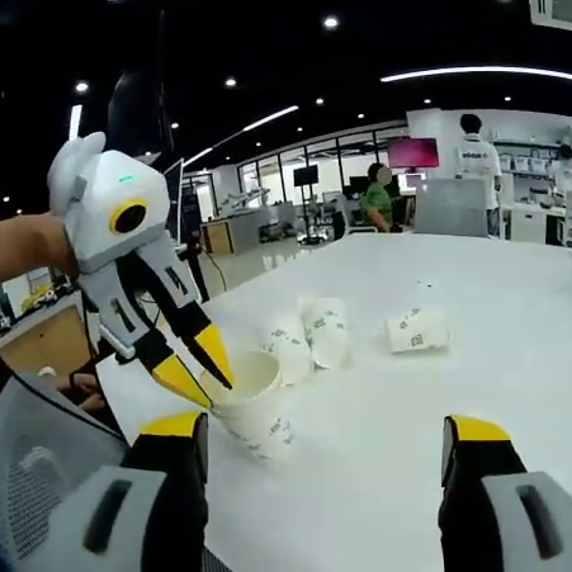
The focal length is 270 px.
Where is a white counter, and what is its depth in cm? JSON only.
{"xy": [525, 344], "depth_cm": 31.7}
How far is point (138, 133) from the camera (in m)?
3.013
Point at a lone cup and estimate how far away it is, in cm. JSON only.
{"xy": [415, 330], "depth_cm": 33.7}
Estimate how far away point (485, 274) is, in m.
0.598
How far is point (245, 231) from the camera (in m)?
4.908
